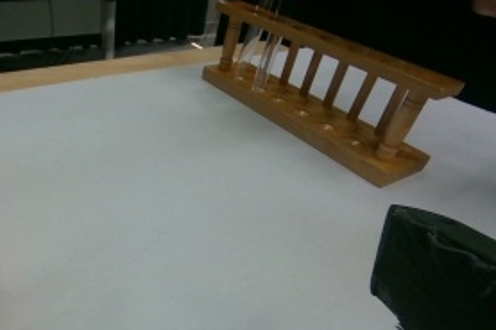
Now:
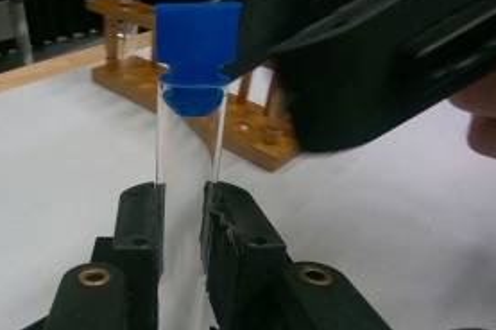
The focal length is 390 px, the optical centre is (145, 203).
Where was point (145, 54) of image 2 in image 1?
[256, 62]
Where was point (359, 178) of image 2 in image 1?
[469, 209]
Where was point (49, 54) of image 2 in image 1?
[130, 53]
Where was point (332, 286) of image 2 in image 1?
on the gripper
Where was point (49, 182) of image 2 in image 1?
[168, 158]
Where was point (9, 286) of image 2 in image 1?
[138, 238]
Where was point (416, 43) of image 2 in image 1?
moved
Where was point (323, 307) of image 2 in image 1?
on the gripper
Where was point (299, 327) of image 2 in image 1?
on the gripper
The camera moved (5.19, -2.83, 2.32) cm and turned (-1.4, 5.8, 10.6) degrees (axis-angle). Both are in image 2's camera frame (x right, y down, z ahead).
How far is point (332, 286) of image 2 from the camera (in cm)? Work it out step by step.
Same point in image 1: it moves with the camera, so can't triangulate
Depth by eye ~ 6.8 cm
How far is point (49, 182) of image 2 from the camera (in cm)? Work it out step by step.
Same point in image 1: (168, 158)
Lens distortion: small
With the camera's turn undone = (168, 158) rotated by (1.4, -5.8, -10.6) degrees = (119, 149)
Shift in x = 119 - 49 = 70 px
Pixels from centre = 119 - 145 = -26 px
Depth = (focal length * move right - pixels from centre * move ahead) / shift = (390 * 5.19 - (-26) * 2.32) / 70 = (2024.1 - (-60.32)) / 70 = 2084.42 / 70 = 29.8 cm
